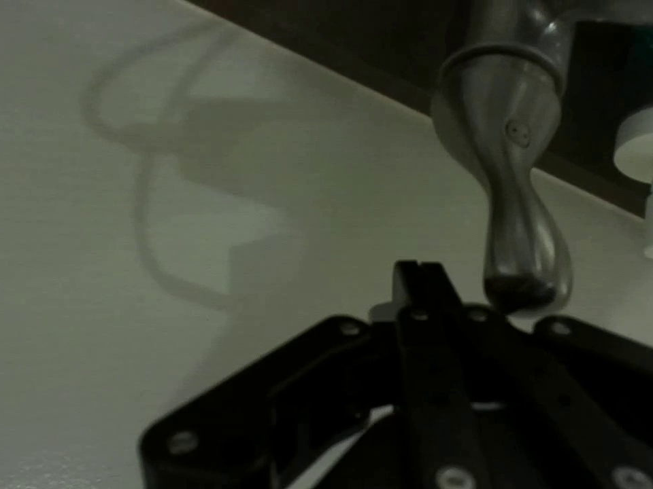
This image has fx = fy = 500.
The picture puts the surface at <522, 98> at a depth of 7.3 inches.
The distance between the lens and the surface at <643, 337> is 13.6 inches.
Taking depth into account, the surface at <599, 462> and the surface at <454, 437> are 0.8 inches apart.
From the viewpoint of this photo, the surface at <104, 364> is 9.6 inches away.
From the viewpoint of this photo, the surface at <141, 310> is 9.9 inches away.
